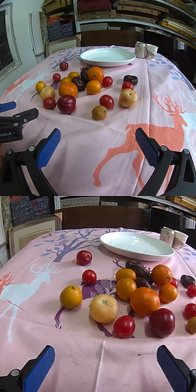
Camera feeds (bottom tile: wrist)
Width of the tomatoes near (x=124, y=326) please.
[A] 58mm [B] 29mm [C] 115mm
[B] 29mm

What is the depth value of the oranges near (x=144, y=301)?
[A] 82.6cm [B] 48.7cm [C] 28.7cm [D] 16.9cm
[D] 16.9cm

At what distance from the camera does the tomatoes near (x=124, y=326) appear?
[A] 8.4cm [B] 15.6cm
[B] 15.6cm

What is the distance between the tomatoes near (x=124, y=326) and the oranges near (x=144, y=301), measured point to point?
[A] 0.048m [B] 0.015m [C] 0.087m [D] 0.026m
[A] 0.048m

